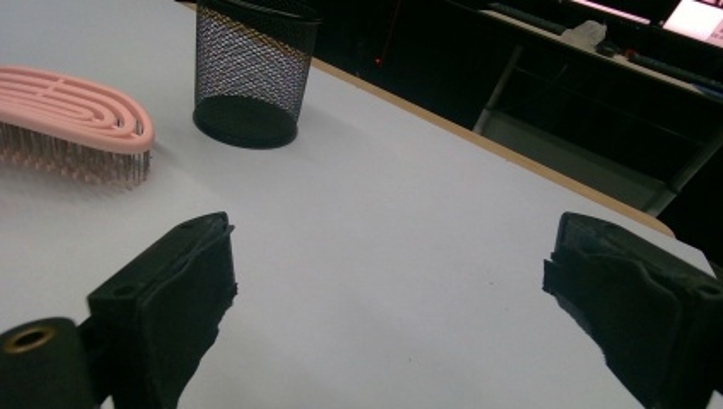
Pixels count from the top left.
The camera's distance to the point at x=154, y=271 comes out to 7 cm.
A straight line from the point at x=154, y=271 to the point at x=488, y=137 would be 182 cm long.
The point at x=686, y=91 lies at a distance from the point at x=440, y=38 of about 105 cm.
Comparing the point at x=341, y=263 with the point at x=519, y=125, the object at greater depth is the point at x=519, y=125.
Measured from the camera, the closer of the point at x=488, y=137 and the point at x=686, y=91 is the point at x=686, y=91.
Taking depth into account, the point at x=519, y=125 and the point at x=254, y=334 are 174 cm apart.
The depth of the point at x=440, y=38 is 175 cm.
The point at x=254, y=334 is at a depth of 16 cm.
